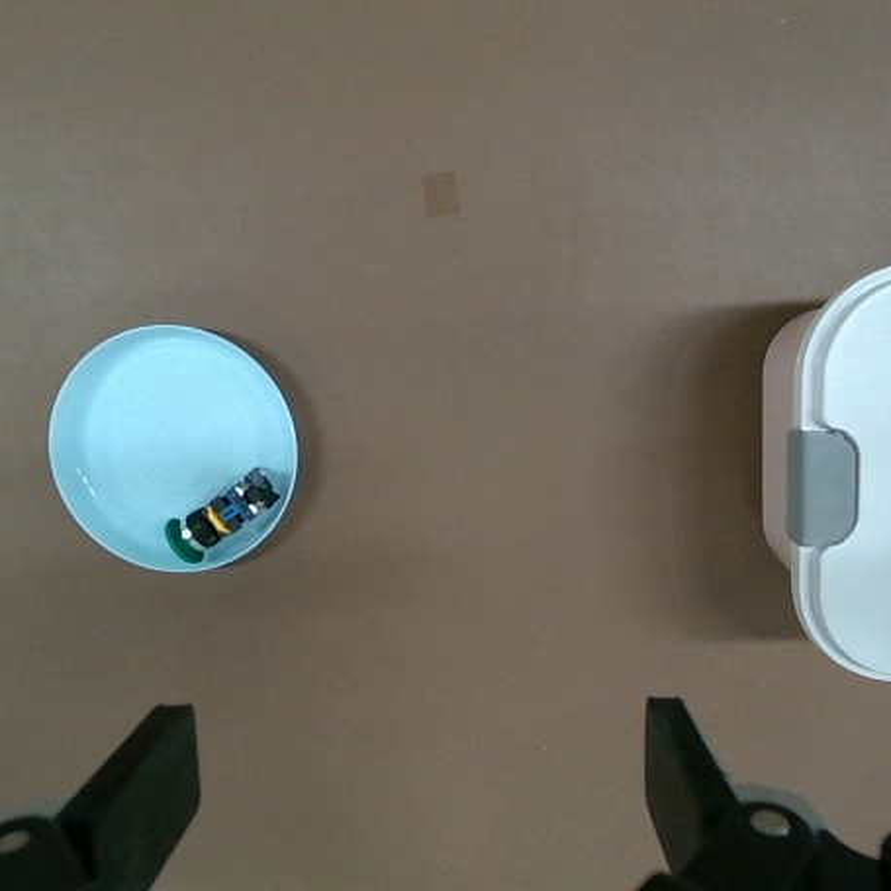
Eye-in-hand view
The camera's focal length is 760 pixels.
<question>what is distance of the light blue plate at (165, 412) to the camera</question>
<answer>Roughly 0.569 m</answer>
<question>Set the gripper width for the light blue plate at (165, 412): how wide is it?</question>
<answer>Roughly 0.183 m</answer>
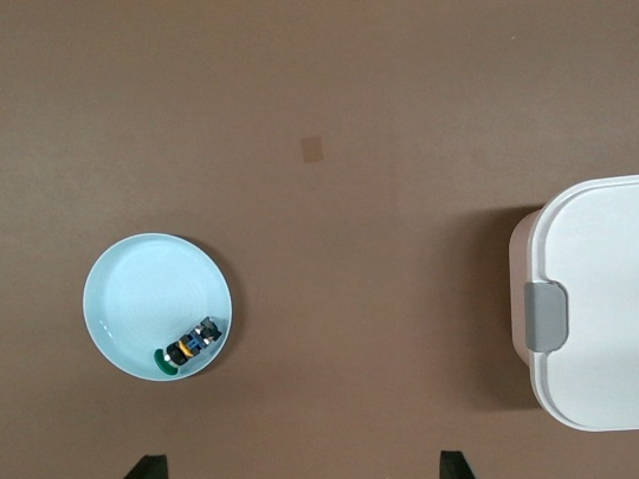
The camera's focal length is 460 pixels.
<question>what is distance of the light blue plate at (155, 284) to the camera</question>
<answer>Roughly 0.574 m</answer>
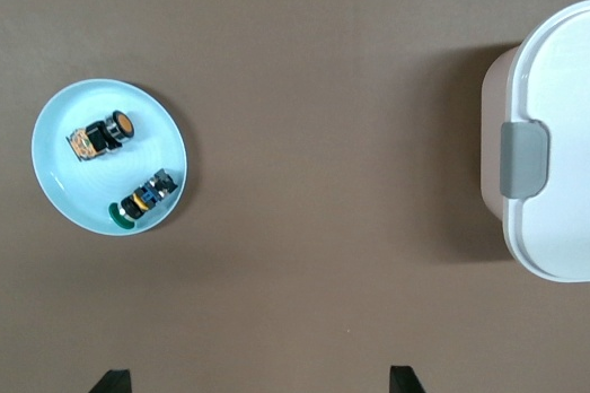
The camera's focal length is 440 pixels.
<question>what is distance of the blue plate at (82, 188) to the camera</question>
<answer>Roughly 0.538 m</answer>
